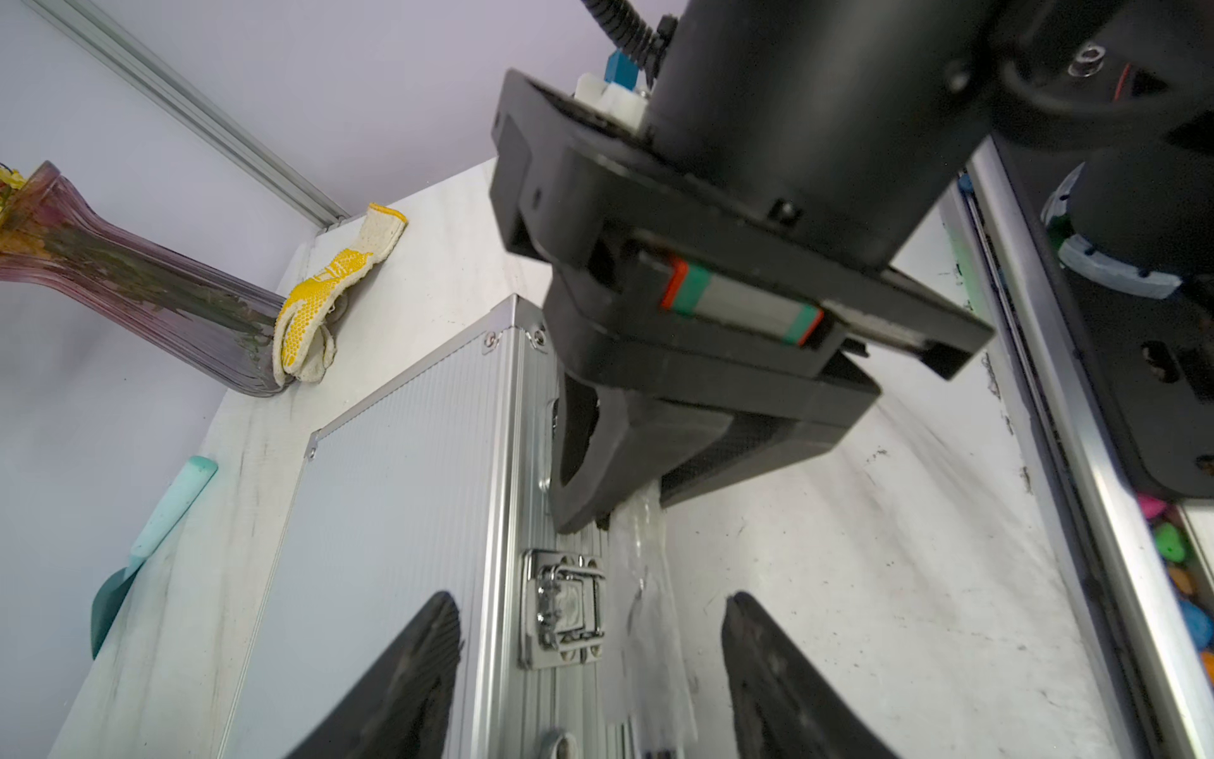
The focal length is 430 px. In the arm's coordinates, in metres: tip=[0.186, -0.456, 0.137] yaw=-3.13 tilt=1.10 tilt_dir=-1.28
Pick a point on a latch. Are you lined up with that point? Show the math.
Latch: pixel (563, 608)
Where the gripper would land if it went straight down: (734, 636)
Offset right in the picture ≈ -0.024 m
Offset up in the picture ≈ 0.004 m
Picture right, in the arm's axes = (cos(yaw), sin(yaw)) = (cos(-3.13), sin(-3.13)) = (-1.000, -0.012)
Picture up, in the arm's axes = (-sin(yaw), cos(yaw)) = (0.012, -1.000)
Move = offset right × picture right + offset up × picture up = -0.024 × (-1.000, -0.012) + 0.004 × (0.012, -1.000) = (0.024, -0.004) m
Target = tip + move = (0.186, -0.456) + (0.024, -0.004) = (0.210, -0.460) m
Distance to move = √(0.024² + (-0.004)²) = 0.024 m
Lined up (within 0.02 m)? 0.024 ≥ 0.02, so no
